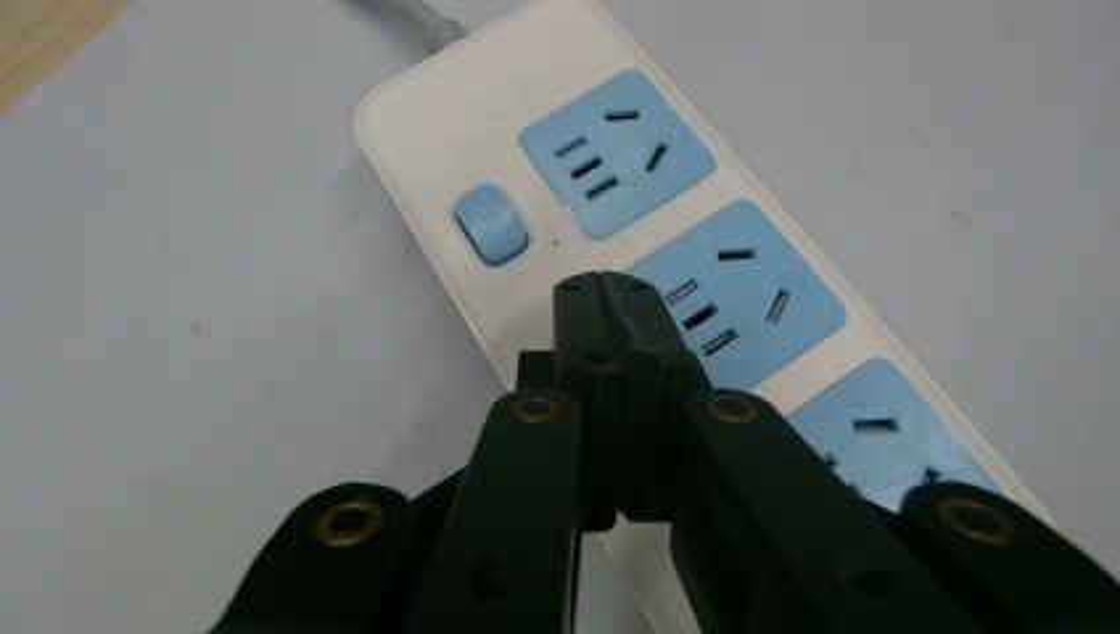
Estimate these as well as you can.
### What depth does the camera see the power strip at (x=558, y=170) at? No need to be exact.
I'd say 13 centimetres.

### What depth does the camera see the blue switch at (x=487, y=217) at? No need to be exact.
I'd say 13 centimetres.

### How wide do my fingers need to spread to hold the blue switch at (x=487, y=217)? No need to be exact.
I'd put it at 1 centimetre.

